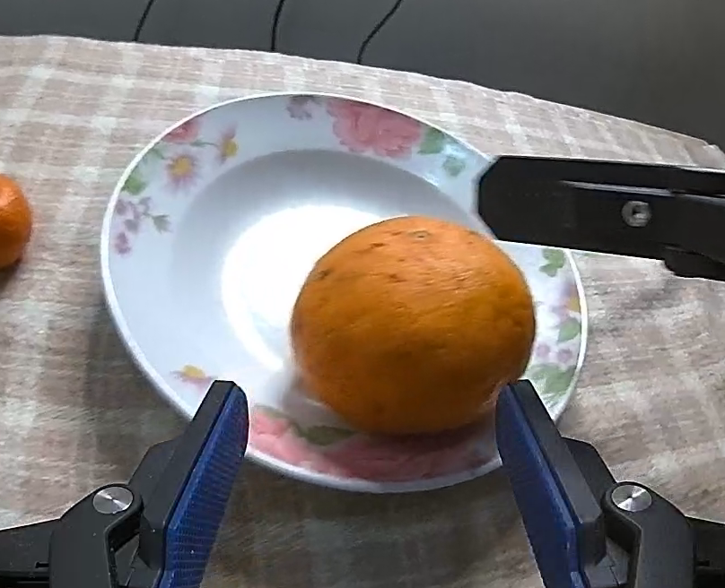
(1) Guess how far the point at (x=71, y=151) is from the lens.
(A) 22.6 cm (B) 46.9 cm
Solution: A
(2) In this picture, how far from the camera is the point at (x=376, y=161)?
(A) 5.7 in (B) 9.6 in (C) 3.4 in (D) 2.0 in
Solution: B
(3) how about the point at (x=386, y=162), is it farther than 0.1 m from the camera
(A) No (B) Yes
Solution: B
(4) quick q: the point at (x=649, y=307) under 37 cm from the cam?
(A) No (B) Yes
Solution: B
